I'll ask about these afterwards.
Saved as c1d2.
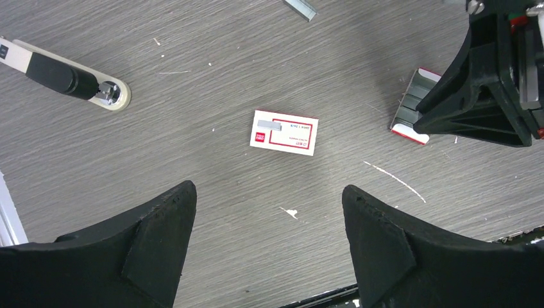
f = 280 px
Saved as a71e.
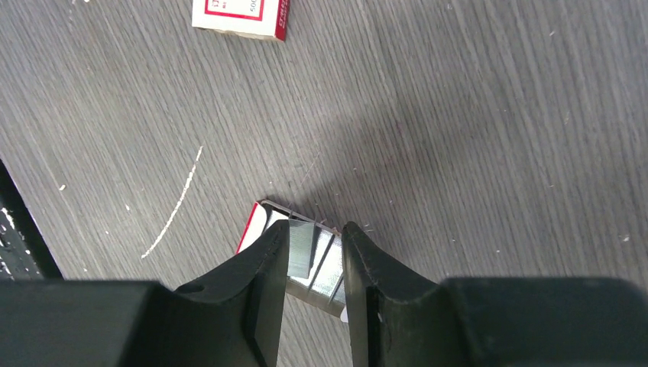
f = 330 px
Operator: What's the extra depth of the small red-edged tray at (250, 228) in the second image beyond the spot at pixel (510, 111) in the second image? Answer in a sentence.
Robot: That's about 22 mm.
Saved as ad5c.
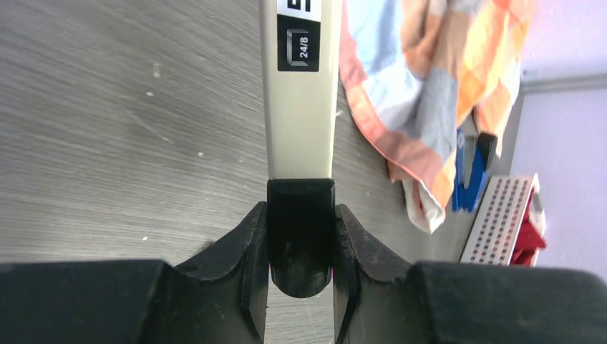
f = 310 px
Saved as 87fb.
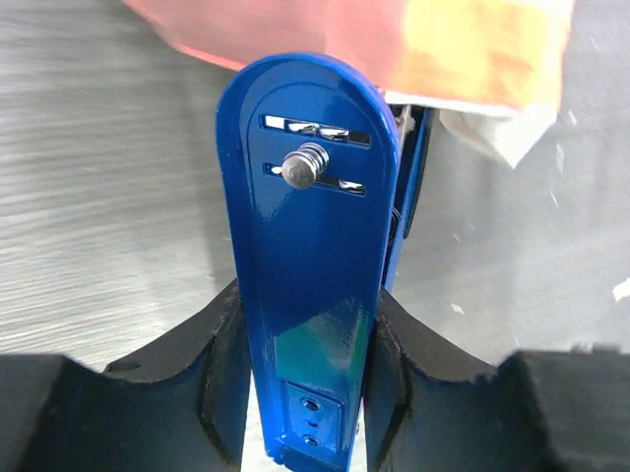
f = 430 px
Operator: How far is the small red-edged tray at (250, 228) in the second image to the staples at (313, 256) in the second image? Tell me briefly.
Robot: About 35 mm apart.
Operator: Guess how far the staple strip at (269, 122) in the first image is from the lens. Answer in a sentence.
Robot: I'd estimate 294 mm.
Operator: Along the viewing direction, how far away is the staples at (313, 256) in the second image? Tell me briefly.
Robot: Maybe 164 mm.
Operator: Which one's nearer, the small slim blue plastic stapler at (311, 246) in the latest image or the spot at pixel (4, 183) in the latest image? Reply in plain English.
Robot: The small slim blue plastic stapler at (311, 246) in the latest image, I think.
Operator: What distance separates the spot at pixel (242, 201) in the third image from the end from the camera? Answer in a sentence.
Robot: The spot at pixel (242, 201) in the third image from the end sits about 174 mm away.
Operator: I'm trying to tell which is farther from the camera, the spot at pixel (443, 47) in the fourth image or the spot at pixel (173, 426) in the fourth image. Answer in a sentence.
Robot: I'd go with the spot at pixel (443, 47) in the fourth image.
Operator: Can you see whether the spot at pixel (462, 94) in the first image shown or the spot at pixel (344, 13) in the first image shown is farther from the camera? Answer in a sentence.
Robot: My answer is the spot at pixel (344, 13) in the first image shown.
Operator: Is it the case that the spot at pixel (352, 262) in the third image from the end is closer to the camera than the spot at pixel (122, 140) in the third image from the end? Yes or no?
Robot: Yes
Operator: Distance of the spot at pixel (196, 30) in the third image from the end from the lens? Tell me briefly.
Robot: Roughly 158 mm from the viewpoint.
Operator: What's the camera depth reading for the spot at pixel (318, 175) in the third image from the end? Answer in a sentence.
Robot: It's roughly 164 mm from the lens.
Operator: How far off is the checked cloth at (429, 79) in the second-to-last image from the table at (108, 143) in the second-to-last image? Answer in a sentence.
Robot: It comes to 332 mm.
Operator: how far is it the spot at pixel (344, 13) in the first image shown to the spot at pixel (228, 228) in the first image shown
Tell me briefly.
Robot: 268 mm or so.
